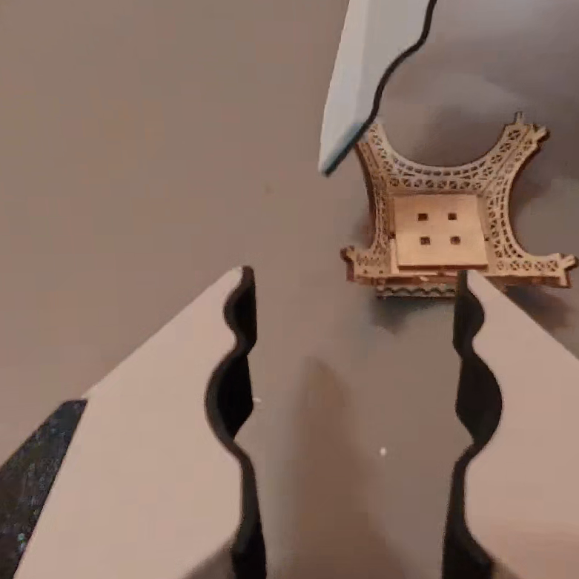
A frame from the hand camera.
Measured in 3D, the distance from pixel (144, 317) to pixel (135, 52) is 13 centimeters.
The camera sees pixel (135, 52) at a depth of 27 centimeters.
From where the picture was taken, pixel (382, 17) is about 16 centimeters away.
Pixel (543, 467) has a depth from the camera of 8 centimeters.
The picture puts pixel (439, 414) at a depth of 19 centimeters.
